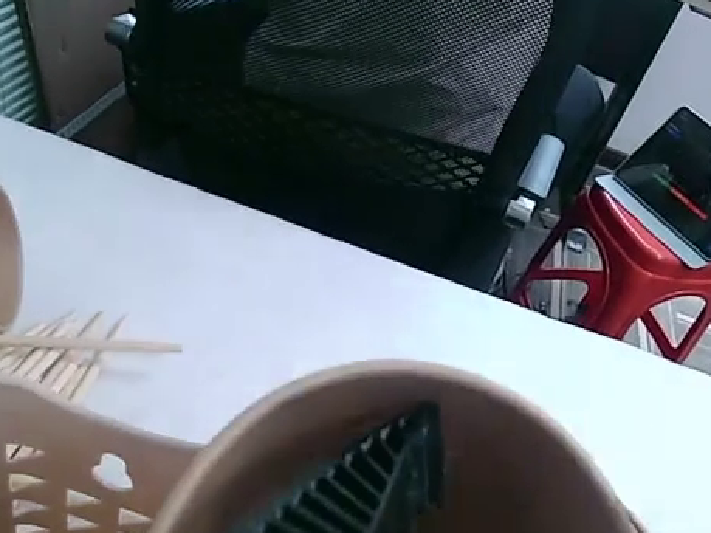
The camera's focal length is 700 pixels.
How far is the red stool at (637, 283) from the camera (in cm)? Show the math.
Physical size ≈ 29.6 cm
Endpoints: (548, 239), (710, 320)
Apparent size = √((710 − 548)² + (320 − 239)²) = 181 px
Distance = focal length × physical size / apparent size = 700 × 29.6 / 181 = 114.5 cm
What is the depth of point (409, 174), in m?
0.727
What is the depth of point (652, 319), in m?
1.187
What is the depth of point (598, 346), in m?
0.476
